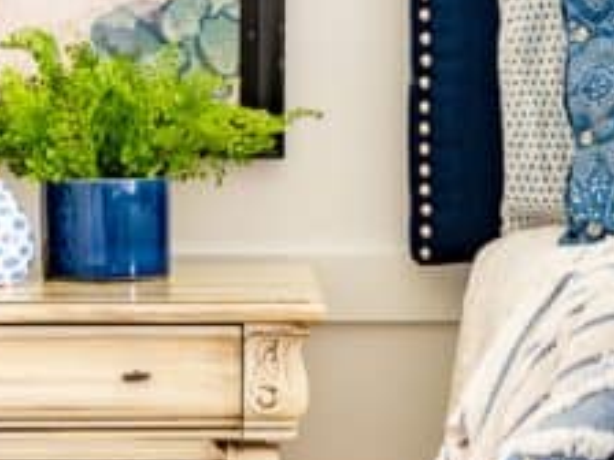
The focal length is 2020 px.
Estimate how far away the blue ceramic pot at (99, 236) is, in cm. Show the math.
Edge pixels: (43, 229), (169, 229)
True span ≈ 14.3 cm
Span in the image = 169 − 43 = 126 px
Depth = focal length × true span ÷ span in the image = 2020 × 14.3 ÷ 126 = 229.3 cm
